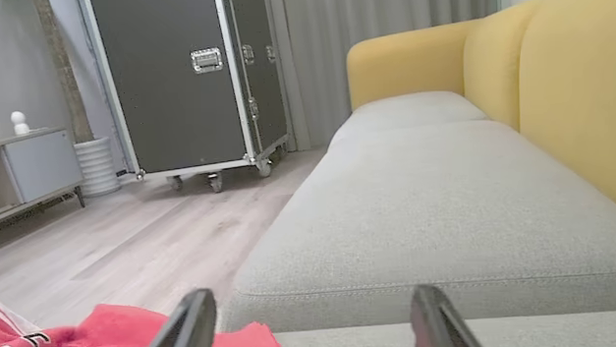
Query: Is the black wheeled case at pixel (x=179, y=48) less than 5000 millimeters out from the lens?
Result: yes
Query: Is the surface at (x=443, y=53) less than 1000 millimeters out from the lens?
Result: no
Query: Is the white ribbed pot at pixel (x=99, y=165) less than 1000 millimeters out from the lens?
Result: no
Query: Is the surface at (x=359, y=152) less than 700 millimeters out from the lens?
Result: no
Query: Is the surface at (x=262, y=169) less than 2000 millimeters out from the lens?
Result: no
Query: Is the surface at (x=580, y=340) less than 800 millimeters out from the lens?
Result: yes
